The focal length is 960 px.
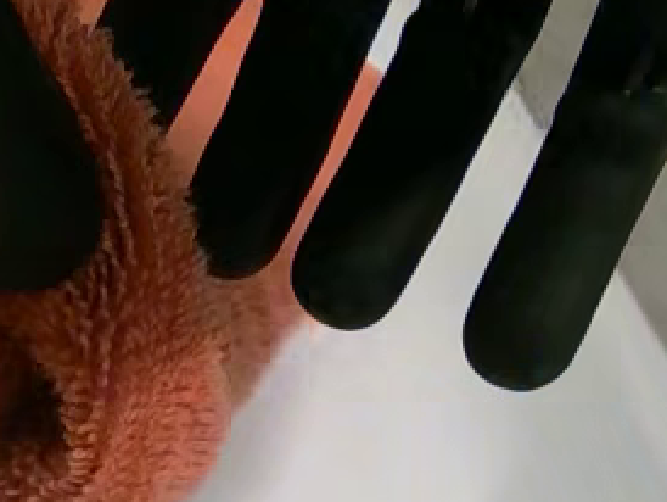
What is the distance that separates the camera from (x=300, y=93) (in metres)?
0.136

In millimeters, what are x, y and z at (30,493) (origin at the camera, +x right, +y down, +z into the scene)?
(-40, 32, 120)

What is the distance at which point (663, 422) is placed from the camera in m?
0.539

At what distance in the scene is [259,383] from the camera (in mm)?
219

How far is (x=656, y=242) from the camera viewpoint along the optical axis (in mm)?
648

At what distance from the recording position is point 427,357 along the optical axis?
0.307m

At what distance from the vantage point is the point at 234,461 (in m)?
0.200

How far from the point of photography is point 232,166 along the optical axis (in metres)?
0.135

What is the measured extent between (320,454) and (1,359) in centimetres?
11.9

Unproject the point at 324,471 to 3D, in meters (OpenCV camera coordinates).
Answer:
(-0.002, 0.052, 0.226)

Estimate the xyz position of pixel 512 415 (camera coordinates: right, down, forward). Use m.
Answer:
(0.063, 0.059, 0.347)

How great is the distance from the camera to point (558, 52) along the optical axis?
0.651 m

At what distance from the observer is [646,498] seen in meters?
0.433

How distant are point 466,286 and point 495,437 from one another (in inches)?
2.75
